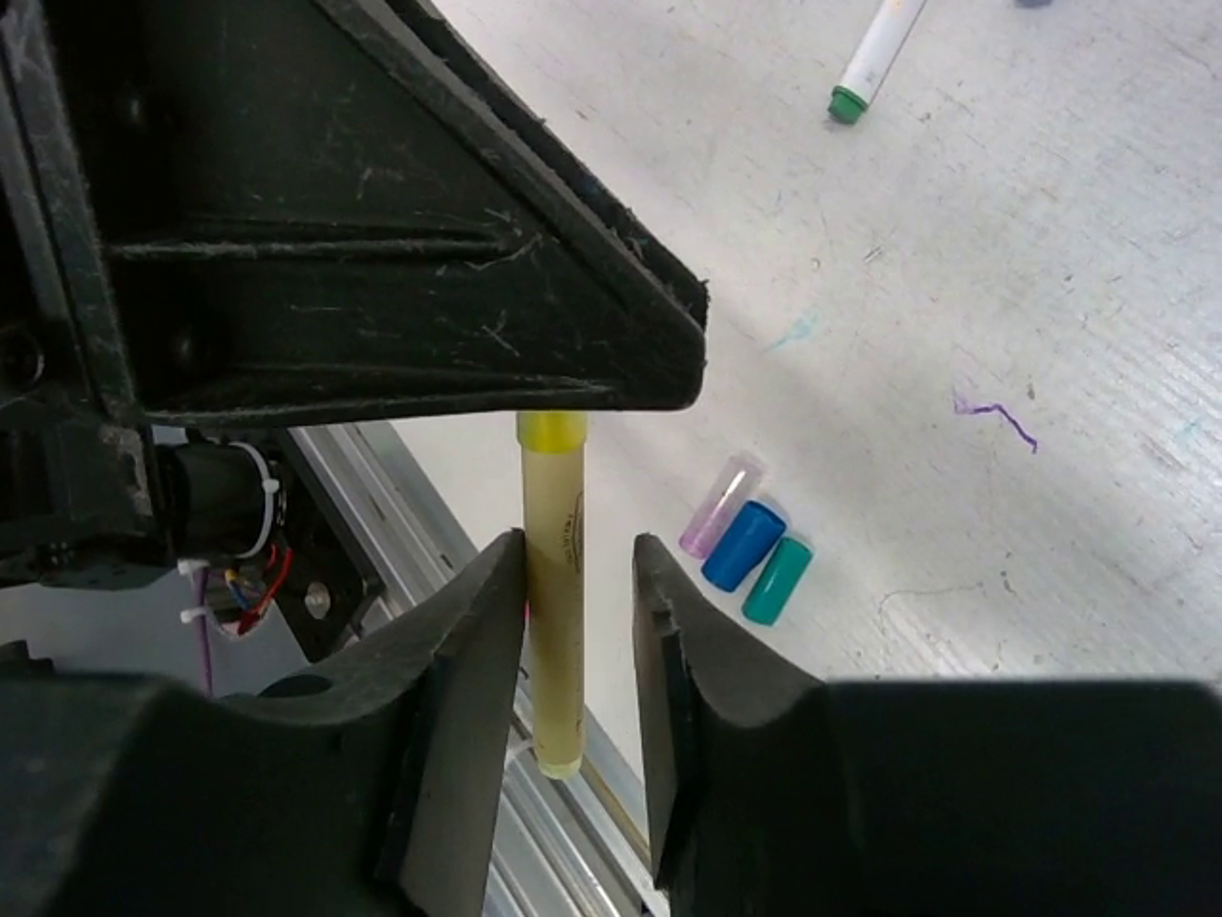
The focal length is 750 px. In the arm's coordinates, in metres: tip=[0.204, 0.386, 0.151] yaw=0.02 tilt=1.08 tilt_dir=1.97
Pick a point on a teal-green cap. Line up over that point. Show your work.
Teal-green cap: pixel (791, 558)
Spot straight below the gripper: (580, 552)
Gap right in the picture ≈ -0.005 m, ignoring height (the point only appears right of the landing spot because of the viewpoint)
Gap up in the picture ≈ -0.006 m
Picture right, in the arm's axes = (cos(yaw), sin(yaw)) = (cos(0.02), sin(0.02)) = (1.000, 0.020)
Picture up, in the arm's axes = (-sin(yaw), cos(yaw)) = (-0.020, 1.000)
Move = gap right × picture right + gap up × picture up = -0.005 × (1.000, 0.020) + (-0.006) × (-0.020, 1.000) = (-0.005, -0.006) m
Target = tip + move = (0.204, 0.386) + (-0.005, -0.006) = (0.199, 0.380) m
Distance to move = √((-0.005)² + (-0.006)²) = 0.008 m
Lined up before the move (within 0.02 m)? 0.008 < 0.02, so yes
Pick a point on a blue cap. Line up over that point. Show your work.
Blue cap: pixel (757, 526)
Spot straight below the gripper: (580, 552)
Gap right in the picture ≈ -0.015 m, ignoring height (the point only appears right of the landing spot because of the viewpoint)
Gap up in the picture ≈ 0.005 m
Picture right, in the arm's axes = (cos(yaw), sin(yaw)) = (cos(0.02), sin(0.02)) = (1.000, 0.020)
Picture up, in the arm's axes = (-sin(yaw), cos(yaw)) = (-0.020, 1.000)
Move = gap right × picture right + gap up × picture up = -0.015 × (1.000, 0.020) + 0.005 × (-0.020, 1.000) = (-0.015, 0.005) m
Target = tip + move = (0.204, 0.386) + (-0.015, 0.005) = (0.189, 0.391) m
Distance to move = √((-0.015)² + 0.005²) = 0.016 m
Lined up before the move (within 0.02 m)? 0.016 < 0.02, so yes
